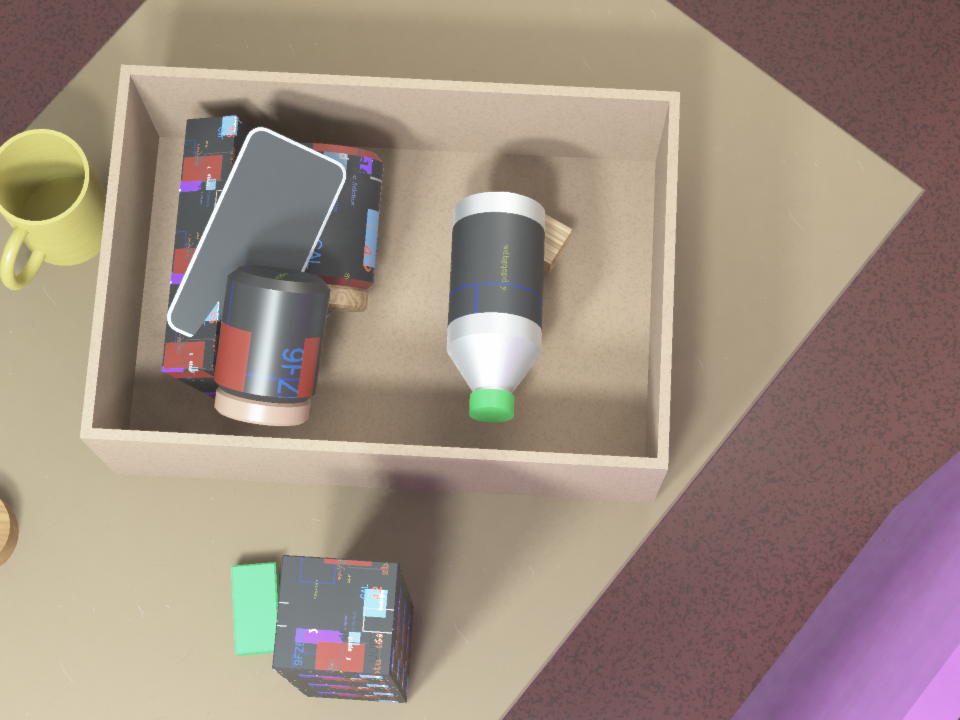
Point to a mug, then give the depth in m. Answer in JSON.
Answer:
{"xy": [46, 193], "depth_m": 1.402}

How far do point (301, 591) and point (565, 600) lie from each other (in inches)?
10.52

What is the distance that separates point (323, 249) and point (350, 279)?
2.8cm

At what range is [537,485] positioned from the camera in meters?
1.31

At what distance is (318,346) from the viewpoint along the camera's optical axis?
1.24m

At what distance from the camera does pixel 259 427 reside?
1.36 m

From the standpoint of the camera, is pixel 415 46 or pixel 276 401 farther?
pixel 415 46

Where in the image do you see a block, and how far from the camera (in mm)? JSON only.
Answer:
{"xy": [255, 607], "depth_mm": 1311}

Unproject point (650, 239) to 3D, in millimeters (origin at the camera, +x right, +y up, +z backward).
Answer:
(124, 88, -1390)

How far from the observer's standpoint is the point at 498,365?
1.27 m

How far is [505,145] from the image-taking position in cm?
139.1

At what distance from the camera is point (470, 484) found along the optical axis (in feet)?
4.32

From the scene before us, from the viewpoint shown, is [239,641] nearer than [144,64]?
Yes

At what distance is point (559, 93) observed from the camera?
129.4cm

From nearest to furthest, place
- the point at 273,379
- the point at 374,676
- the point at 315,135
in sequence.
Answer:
the point at 374,676 < the point at 273,379 < the point at 315,135

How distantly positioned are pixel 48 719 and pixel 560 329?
448 mm

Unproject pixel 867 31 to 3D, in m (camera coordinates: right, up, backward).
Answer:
(0.465, 0.394, -2.297)

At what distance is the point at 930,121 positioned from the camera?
2268mm

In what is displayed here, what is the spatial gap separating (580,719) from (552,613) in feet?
2.64
